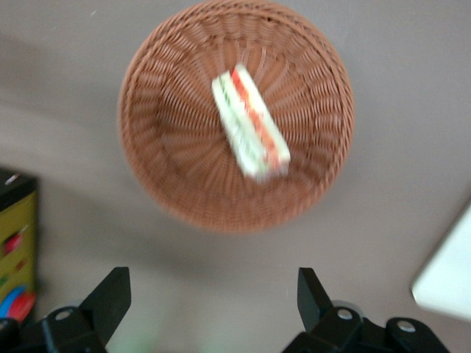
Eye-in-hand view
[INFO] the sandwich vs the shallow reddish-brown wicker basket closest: the sandwich
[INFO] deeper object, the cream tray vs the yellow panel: the cream tray
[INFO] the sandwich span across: 5 cm
